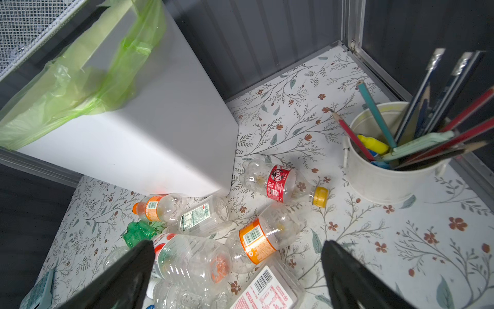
1. I need to know whether the red label is less than 5 inches from the hand's fingertips. Return a boolean.
false
2. What is the fingertip distance to the orange-labelled bottle?
7.8 inches
